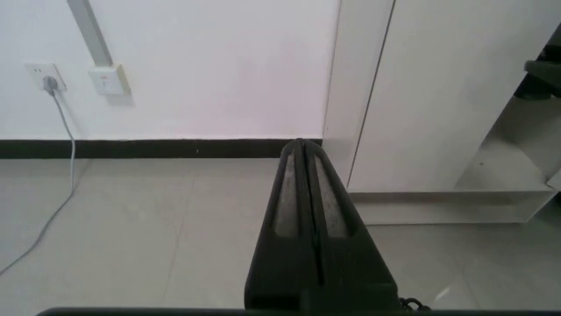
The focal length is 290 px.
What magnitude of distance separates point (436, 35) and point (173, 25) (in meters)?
0.496

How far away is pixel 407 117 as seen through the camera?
0.471m

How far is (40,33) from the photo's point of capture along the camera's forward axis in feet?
1.959

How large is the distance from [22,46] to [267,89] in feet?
1.754

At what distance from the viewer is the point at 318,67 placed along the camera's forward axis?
66.4 centimetres

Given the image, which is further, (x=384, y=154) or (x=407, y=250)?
(x=407, y=250)

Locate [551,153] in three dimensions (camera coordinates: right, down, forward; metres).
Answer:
(0.579, -0.018, 0.592)

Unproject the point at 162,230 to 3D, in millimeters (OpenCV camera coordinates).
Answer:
(-263, 157, 657)

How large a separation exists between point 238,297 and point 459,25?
0.576 metres

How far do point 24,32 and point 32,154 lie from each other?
1.110 ft

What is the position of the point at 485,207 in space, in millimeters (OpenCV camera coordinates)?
(530, 116, 718)

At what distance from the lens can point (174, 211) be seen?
693 mm

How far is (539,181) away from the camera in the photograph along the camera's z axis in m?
0.615

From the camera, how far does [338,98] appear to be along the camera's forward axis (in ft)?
1.959

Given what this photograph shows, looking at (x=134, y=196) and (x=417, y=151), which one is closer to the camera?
(x=417, y=151)

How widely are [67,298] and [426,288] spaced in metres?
0.720

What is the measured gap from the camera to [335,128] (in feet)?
2.068

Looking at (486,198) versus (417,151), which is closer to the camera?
(417,151)

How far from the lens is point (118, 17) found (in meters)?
0.584

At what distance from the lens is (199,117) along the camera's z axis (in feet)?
2.410

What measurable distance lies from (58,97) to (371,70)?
2.354 feet
